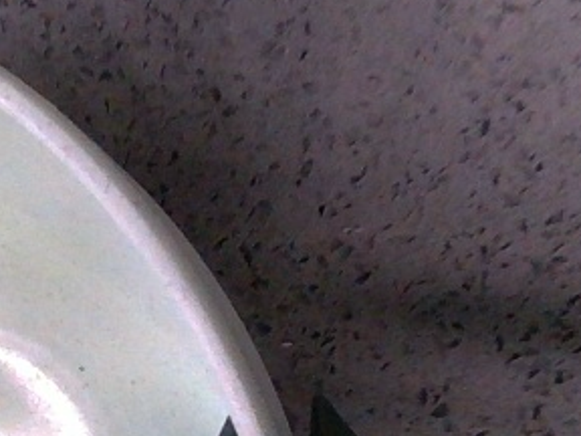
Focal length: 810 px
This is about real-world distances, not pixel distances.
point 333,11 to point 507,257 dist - 2 inches
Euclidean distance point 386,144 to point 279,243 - 1 inch
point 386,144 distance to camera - 6 inches
